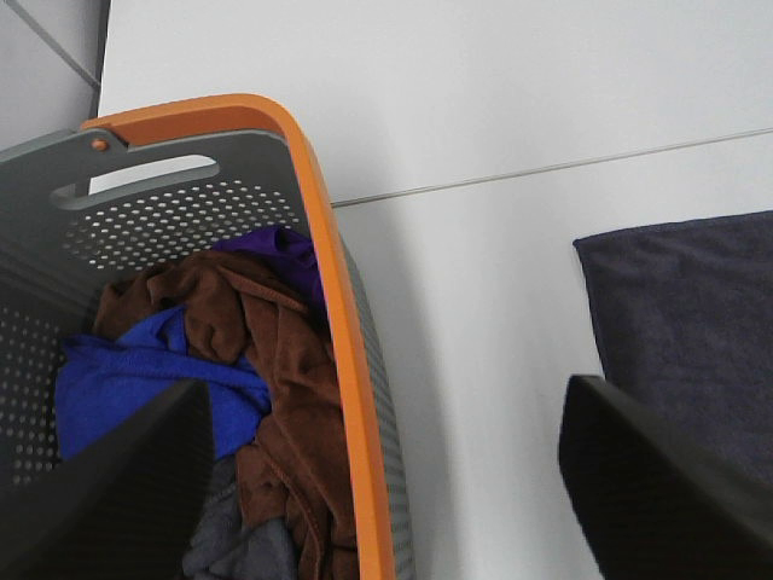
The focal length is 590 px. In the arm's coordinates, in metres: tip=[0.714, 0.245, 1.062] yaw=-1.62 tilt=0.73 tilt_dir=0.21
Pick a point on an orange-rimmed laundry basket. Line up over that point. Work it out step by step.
Orange-rimmed laundry basket: pixel (325, 242)
Spot straight below the gripper: (475, 462)
Error right in the image ≈ -0.060 m
Error up in the image ≈ 0.100 m
Image right, in the arm's axes = (cos(yaw), sin(yaw)) = (cos(-1.62), sin(-1.62)) = (-0.049, -0.999)
Image up, in the arm's axes = (-sin(yaw), cos(yaw)) = (0.999, -0.049)
Move = error right × image right + error up × image up = -0.060 × (-0.049, -0.999) + 0.100 × (0.999, -0.049) = (0.103, 0.055) m
New position = tip + move = (0.714, 0.245) + (0.103, 0.055) = (0.817, 0.300) m
Distance to move = √(0.103² + 0.055²) = 0.117 m
Lined up before the move (within 0.02 m)? 0.117 ≥ 0.02, so no
